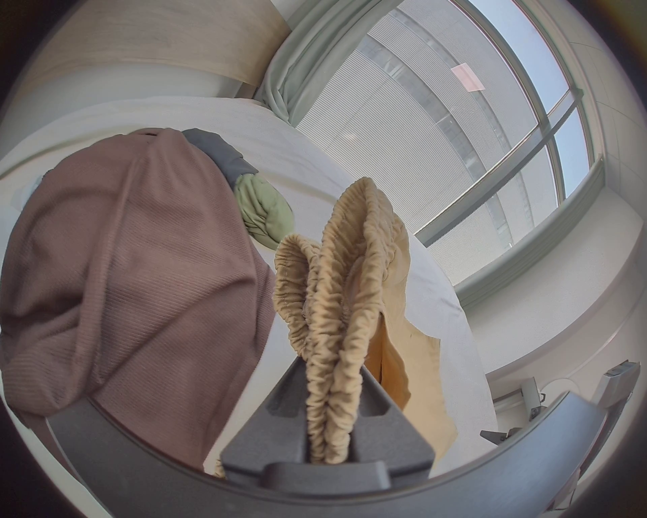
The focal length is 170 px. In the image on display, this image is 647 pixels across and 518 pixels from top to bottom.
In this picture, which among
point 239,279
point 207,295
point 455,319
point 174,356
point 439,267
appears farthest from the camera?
point 439,267

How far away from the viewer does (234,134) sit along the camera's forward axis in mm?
368

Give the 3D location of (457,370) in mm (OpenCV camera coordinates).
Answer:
(439, 363, 419)

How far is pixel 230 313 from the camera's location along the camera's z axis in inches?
5.51

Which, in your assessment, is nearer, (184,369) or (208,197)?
(184,369)

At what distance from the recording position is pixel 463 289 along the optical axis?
1.43 metres

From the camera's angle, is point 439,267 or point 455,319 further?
point 439,267

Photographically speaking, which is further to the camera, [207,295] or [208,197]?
[208,197]

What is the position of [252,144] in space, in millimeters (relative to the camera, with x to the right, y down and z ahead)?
(-190, -303, 394)

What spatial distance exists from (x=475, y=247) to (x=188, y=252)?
74.44 inches

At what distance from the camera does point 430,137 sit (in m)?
0.92

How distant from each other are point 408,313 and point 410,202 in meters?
1.11

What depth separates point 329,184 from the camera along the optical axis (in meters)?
0.57

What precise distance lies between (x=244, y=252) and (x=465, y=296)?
2064mm

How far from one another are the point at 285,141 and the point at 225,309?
684 mm

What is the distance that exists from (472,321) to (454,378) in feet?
5.53

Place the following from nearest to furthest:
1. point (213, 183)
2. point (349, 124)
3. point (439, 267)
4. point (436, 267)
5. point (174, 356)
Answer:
point (174, 356) < point (213, 183) < point (349, 124) < point (436, 267) < point (439, 267)

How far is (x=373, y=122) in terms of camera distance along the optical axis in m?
0.93

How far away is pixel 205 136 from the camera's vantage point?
0.659 ft

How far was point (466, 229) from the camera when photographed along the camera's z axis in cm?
119.9

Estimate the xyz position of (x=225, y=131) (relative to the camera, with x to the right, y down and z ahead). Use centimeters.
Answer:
(-25.0, -32.5, 34.8)

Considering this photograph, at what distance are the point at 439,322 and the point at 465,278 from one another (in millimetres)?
1414

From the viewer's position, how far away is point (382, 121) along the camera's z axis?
0.91 m
